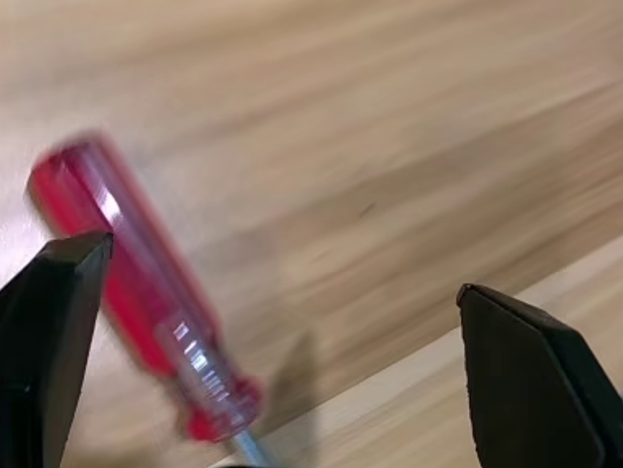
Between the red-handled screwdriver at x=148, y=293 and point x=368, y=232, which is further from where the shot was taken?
Probably point x=368, y=232.
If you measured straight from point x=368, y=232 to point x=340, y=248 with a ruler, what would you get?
The distance is about 0.011 m.
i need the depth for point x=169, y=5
Looks like 0.194 m.
